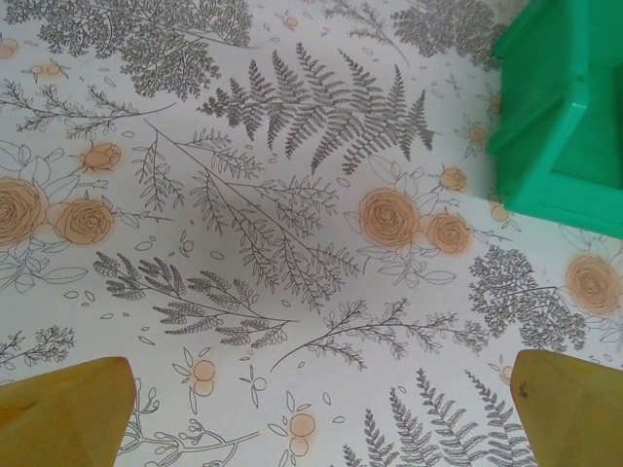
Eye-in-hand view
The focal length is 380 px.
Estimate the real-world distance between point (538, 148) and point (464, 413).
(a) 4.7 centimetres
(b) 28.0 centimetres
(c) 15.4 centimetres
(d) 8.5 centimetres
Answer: c
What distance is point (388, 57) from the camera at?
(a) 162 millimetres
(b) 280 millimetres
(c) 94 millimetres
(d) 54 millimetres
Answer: b
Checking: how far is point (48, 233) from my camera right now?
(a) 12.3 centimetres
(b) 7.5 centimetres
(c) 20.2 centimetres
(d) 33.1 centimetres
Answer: c
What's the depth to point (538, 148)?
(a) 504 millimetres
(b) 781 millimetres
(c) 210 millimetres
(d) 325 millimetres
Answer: c
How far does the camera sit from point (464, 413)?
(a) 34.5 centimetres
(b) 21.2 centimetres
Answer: b
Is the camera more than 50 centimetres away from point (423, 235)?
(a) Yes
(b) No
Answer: b
